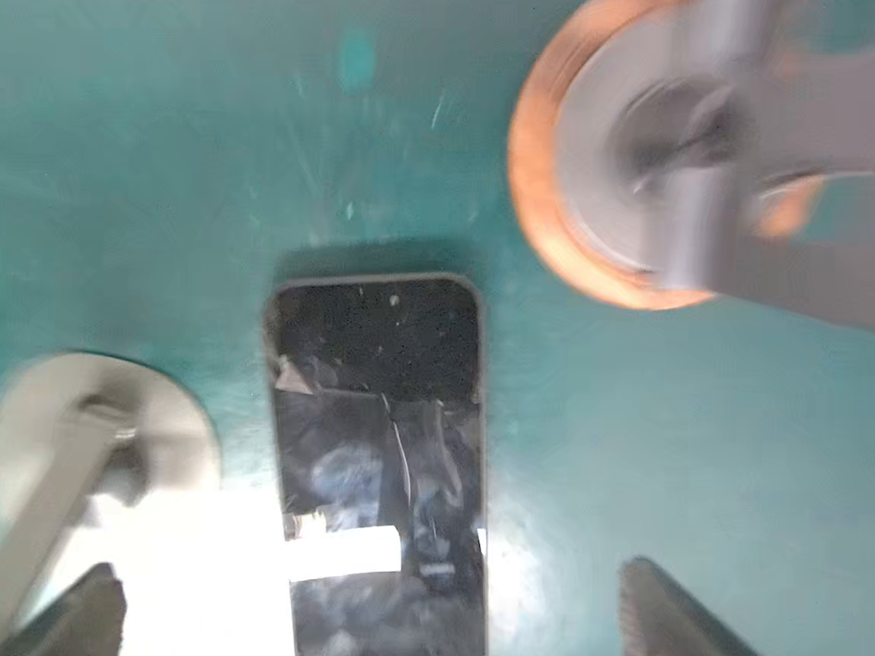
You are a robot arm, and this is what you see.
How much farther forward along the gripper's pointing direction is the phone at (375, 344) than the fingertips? 9.2 centimeters
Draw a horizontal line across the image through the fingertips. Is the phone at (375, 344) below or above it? above
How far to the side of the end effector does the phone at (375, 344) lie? right: 0.5 centimeters
